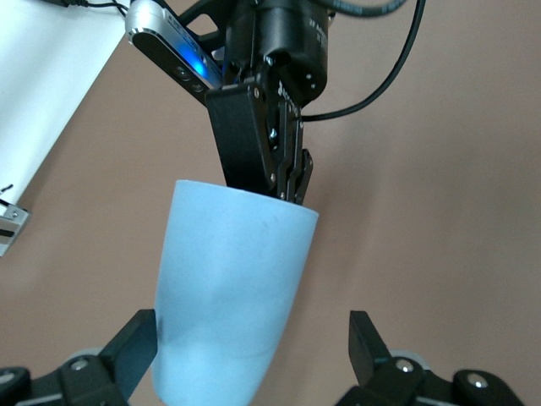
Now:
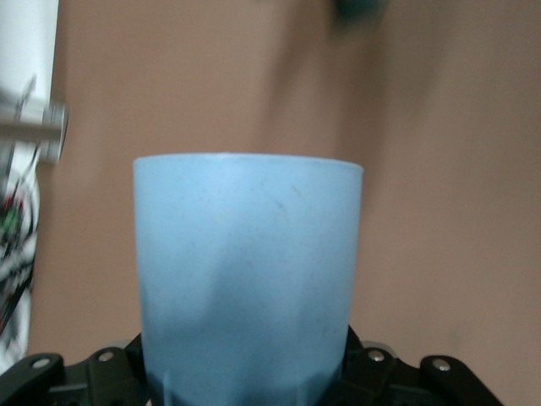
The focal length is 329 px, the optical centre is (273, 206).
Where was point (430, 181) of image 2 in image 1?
[345, 341]
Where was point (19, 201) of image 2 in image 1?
out of view
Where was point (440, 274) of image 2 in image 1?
out of view
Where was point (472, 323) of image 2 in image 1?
out of view
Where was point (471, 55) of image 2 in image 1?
[382, 245]
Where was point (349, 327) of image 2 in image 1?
on the gripper
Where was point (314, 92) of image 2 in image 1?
hidden
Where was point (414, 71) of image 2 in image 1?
[341, 247]
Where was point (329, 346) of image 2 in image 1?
moved
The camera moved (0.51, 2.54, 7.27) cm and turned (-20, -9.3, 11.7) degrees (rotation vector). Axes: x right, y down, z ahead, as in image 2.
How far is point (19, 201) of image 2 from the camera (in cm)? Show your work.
In image 1: out of view, so can't triangulate
Depth ≈ 53.5 cm
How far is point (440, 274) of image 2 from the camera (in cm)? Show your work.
In image 1: out of view, so can't triangulate
Depth ≈ 42.3 cm
